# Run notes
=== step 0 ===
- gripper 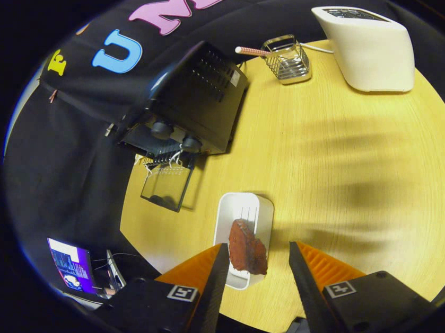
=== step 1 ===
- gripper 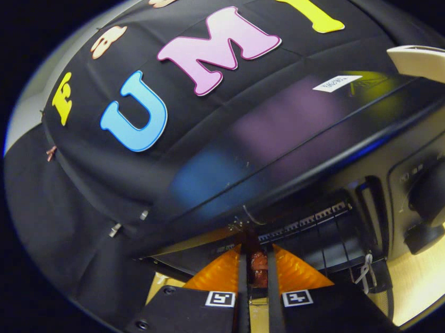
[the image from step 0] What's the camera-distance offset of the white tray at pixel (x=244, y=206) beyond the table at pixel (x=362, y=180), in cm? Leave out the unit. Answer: 9.4
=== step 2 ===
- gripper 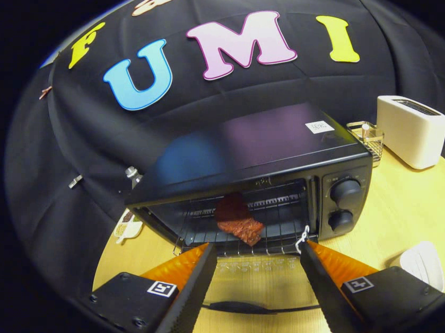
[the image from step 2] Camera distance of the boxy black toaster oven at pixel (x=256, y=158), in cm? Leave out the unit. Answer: 19.2
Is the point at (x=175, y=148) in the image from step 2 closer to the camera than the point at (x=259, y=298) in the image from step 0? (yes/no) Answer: no
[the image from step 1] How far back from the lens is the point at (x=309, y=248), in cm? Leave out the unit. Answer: 18.9
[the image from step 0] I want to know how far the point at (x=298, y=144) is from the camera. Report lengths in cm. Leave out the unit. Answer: 26.4
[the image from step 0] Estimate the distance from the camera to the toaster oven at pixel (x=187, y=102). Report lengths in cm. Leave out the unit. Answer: 27.1
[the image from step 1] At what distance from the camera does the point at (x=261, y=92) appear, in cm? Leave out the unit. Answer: 50.0
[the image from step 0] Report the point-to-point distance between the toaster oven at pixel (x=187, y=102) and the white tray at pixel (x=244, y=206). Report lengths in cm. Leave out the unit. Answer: 21.7
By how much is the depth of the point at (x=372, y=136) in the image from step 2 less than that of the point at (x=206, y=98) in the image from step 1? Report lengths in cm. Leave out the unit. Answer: 25.1
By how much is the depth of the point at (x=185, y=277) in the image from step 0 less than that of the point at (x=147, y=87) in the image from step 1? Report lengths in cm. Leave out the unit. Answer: 46.1
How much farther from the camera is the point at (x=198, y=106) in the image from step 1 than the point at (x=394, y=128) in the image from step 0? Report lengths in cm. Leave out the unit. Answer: 41.2
